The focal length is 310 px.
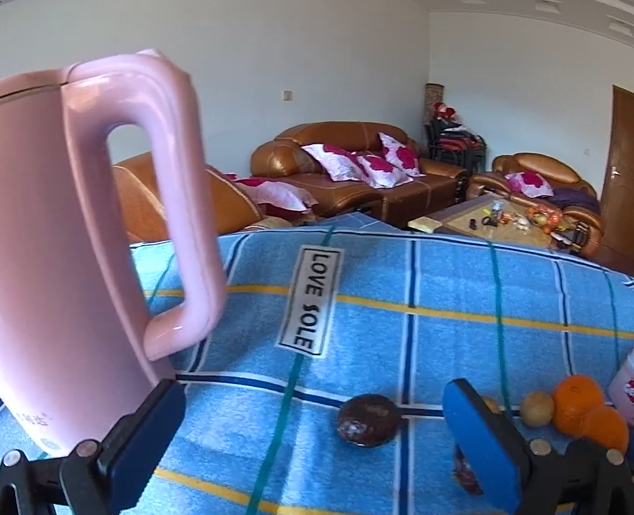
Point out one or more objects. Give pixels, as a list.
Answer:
- pink kettle (41, 250)

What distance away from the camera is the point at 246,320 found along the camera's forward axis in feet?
0.761

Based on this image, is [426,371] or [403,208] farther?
[403,208]

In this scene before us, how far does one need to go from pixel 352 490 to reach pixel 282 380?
8.7 centimetres

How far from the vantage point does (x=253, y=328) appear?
0.227 meters

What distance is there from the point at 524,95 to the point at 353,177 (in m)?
2.965

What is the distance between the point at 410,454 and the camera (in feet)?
0.486

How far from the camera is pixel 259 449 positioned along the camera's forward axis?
0.149m

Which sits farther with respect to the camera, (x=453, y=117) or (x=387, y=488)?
(x=453, y=117)

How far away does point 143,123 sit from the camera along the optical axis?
114 millimetres

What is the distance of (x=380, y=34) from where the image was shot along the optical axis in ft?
9.314

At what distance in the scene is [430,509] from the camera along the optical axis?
0.114m

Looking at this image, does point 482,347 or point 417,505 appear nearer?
point 417,505

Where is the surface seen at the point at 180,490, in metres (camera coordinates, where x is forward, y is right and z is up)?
(0.118, -0.072, -0.121)

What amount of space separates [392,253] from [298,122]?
2.563 meters

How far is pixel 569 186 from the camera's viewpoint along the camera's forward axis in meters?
2.579

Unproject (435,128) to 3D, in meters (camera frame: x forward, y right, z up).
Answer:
(3.474, 1.466, 1.650)

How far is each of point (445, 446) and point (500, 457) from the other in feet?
0.372
